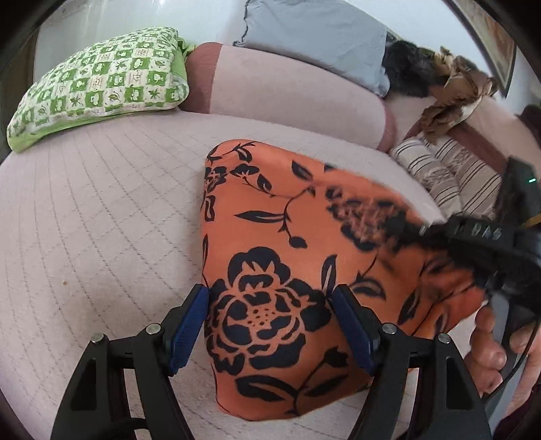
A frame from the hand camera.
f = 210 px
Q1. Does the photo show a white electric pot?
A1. no

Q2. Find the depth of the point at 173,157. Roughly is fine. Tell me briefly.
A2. The camera depth at the point at 173,157 is 11 inches.

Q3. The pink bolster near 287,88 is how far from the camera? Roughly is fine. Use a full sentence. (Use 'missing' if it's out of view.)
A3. The range from the camera to the pink bolster near 287,88 is 20 inches.

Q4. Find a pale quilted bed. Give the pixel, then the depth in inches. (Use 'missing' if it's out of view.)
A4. 101,220, 7 inches

